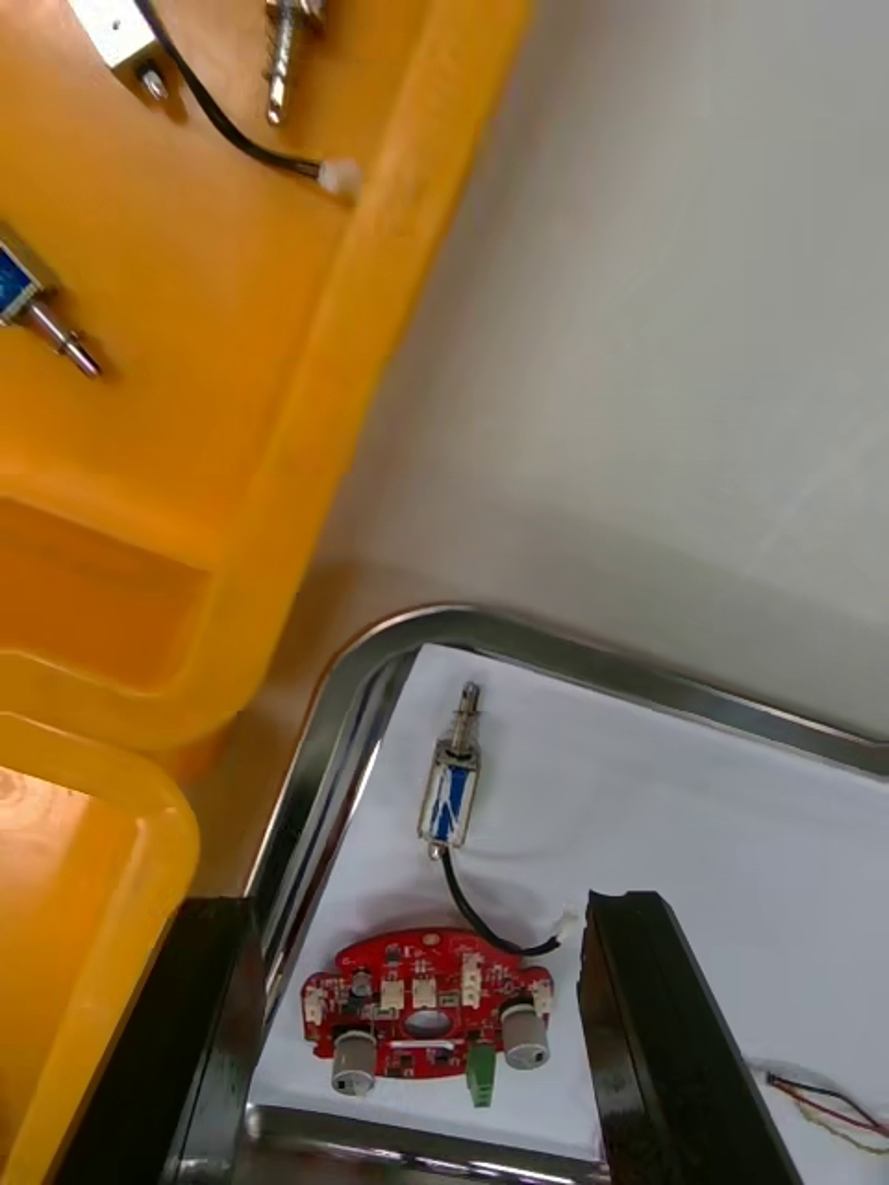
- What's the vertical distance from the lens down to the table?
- 8.4 inches.
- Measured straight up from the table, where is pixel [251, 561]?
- 2.6 inches.
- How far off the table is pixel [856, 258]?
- 0.0 inches.
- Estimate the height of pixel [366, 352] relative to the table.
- 2.7 inches.
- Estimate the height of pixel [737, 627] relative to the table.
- 0.0 inches.
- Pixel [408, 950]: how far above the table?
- 0.7 inches.
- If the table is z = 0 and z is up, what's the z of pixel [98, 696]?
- 2.6 inches.
